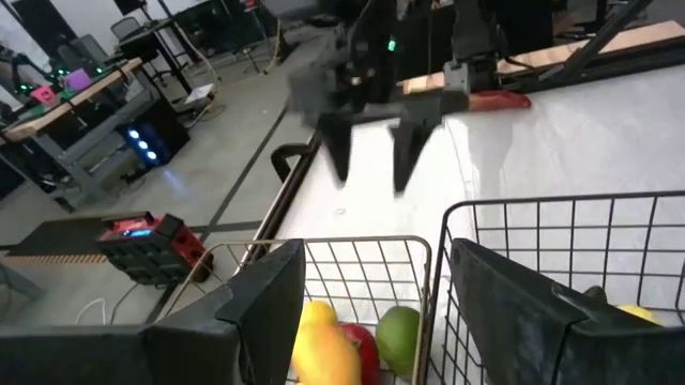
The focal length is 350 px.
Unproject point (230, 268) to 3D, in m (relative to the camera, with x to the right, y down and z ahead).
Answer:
(-0.629, 0.398, 1.886)

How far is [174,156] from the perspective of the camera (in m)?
3.47

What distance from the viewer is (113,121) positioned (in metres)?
3.20

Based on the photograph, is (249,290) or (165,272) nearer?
(249,290)

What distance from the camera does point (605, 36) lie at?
596mm

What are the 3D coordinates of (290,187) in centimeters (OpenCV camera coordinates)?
(-11.0, -1.6, 69.2)

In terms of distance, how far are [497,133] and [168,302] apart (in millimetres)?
1919

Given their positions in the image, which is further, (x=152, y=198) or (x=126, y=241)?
(x=152, y=198)

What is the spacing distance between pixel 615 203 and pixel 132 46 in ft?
14.43

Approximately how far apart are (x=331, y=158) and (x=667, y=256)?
0.37m

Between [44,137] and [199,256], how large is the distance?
2009mm

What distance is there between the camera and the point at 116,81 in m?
3.22

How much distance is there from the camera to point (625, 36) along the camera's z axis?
2.265 ft

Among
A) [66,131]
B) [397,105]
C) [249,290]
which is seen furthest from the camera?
[66,131]

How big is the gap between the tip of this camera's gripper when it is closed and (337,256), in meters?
0.43

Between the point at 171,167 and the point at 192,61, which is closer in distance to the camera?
the point at 171,167

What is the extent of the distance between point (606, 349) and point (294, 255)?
0.07 m

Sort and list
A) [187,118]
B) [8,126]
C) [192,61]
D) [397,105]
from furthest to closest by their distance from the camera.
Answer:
1. [192,61]
2. [187,118]
3. [8,126]
4. [397,105]

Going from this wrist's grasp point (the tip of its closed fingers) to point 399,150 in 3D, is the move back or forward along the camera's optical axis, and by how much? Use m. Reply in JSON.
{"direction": "forward", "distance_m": 0.184}

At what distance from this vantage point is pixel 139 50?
3676 mm

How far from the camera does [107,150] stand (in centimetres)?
325.3

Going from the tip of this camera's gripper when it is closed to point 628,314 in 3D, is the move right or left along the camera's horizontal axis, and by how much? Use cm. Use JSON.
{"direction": "right", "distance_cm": 4.1}

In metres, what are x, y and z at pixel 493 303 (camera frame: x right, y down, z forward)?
(0.035, 0.025, 0.080)

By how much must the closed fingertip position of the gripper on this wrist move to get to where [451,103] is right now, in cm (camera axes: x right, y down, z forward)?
(7.1, -9.1, 15.7)

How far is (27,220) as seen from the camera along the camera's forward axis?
3537 millimetres

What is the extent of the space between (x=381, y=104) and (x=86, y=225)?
355.6cm

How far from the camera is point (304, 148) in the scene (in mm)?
764
